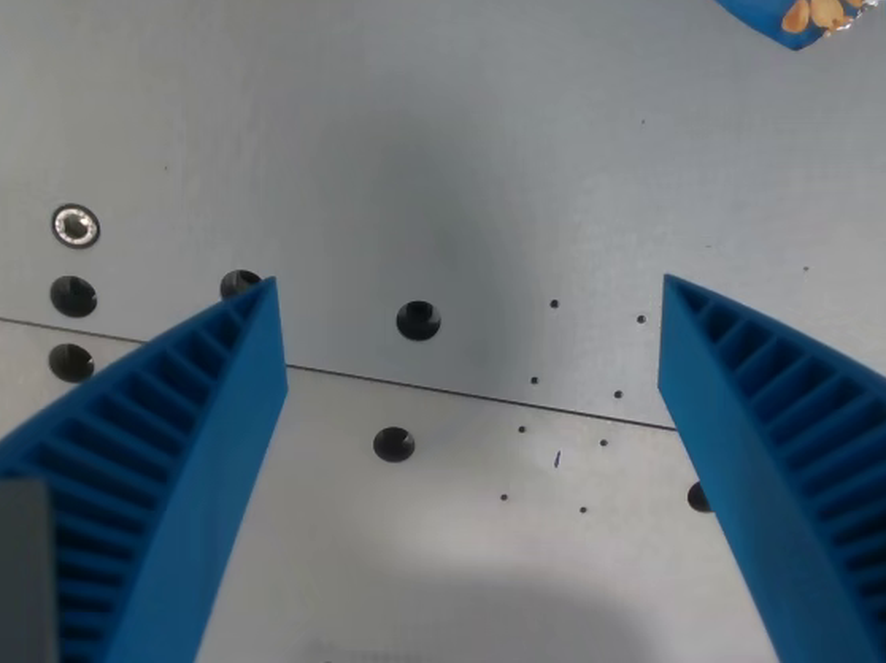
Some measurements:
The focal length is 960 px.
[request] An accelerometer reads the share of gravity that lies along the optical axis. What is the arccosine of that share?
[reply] Roughly 28 deg
